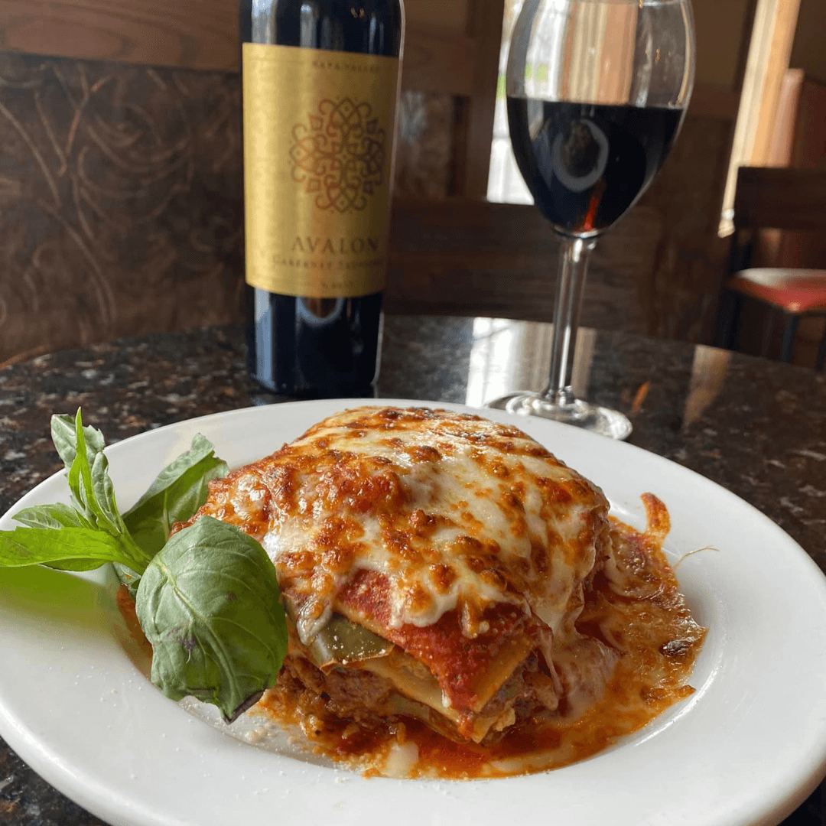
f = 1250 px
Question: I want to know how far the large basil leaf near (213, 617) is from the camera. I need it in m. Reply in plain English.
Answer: The large basil leaf near (213, 617) is at a depth of 0.343 meters.

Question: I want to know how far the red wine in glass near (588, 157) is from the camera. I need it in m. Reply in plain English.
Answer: The red wine in glass near (588, 157) is at a depth of 0.567 meters.

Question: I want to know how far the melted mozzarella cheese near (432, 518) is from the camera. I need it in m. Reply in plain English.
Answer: The melted mozzarella cheese near (432, 518) is at a depth of 0.376 meters.

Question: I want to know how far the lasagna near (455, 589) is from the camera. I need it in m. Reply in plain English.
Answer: The lasagna near (455, 589) is at a depth of 0.357 meters.

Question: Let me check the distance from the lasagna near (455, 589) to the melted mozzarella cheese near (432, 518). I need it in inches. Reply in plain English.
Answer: A straight line from the lasagna near (455, 589) to the melted mozzarella cheese near (432, 518) would be 1.1 inches long.

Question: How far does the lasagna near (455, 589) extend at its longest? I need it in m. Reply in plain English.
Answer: Based on the photo, the length of the lasagna near (455, 589) is estimated at 0.155 meters.

